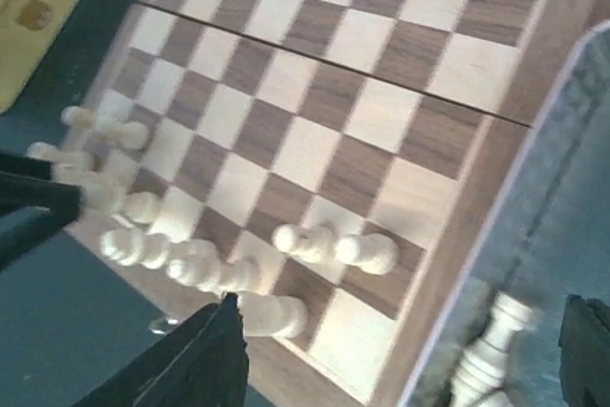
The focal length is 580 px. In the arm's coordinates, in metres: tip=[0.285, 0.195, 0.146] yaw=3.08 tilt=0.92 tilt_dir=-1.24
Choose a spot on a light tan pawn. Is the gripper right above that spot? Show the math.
Light tan pawn: pixel (373, 254)
Spot straight below the gripper: (558, 346)
Offset right in the image ≈ -0.062 m
Offset up in the image ≈ 0.033 m
Image right, in the arm's axes = (cos(yaw), sin(yaw)) = (cos(3.08), sin(3.08)) = (-0.998, 0.062)
Image up, in the arm's axes = (-sin(yaw), cos(yaw)) = (-0.062, -0.998)
Move = offset right × image right + offset up × image up = -0.062 × (-0.998, 0.062) + 0.033 × (-0.062, -0.998) = (0.060, -0.037) m
New position = tip + move = (0.285, 0.195) + (0.060, -0.037) = (0.345, 0.158) m
Length of the move = √(0.060² + (-0.037)²) = 0.070 m
Lined up (within 0.02 m)? 0.070 ≥ 0.02, so no
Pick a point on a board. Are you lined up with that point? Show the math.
Board: pixel (354, 86)
Spot straight below the gripper: (558, 346)
Offset right in the image ≈ -0.080 m
Offset up in the image ≈ 0.113 m
Image right, in the arm's axes = (cos(yaw), sin(yaw)) = (cos(3.08), sin(3.08)) = (-0.998, 0.062)
Image up, in the arm's axes = (-sin(yaw), cos(yaw)) = (-0.062, -0.998)
Move = offset right × image right + offset up × image up = -0.080 × (-0.998, 0.062) + 0.113 × (-0.062, -0.998) = (0.073, -0.118) m
New position = tip + move = (0.285, 0.195) + (0.073, -0.118) = (0.358, 0.077) m
Length of the move = √(0.073² + (-0.118)²) = 0.139 m
Lined up (within 0.02 m)? 0.139 ≥ 0.02, so no
